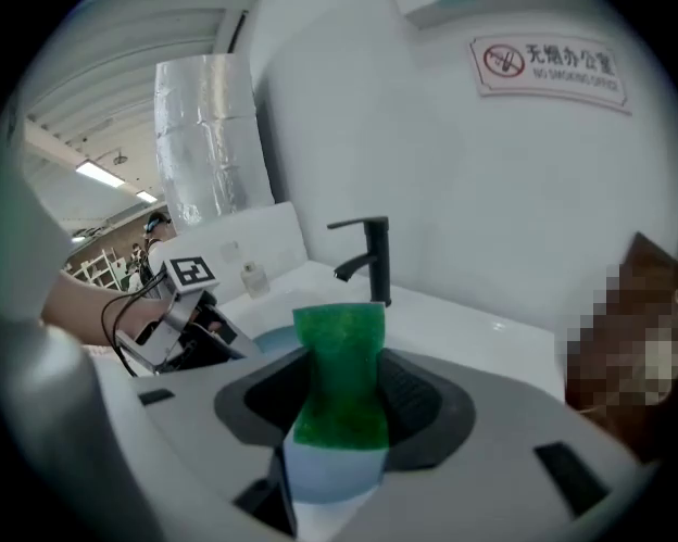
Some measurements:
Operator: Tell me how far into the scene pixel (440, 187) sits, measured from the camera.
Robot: It's about 24.5 cm away.
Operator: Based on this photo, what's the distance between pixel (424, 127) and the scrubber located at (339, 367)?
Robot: My estimate is 36.8 cm.
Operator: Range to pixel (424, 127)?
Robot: It's 21.4 cm away.
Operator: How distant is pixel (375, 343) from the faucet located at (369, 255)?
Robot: They're about 19.7 cm apart.
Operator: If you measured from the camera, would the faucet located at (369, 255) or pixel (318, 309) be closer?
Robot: Closer: pixel (318, 309)
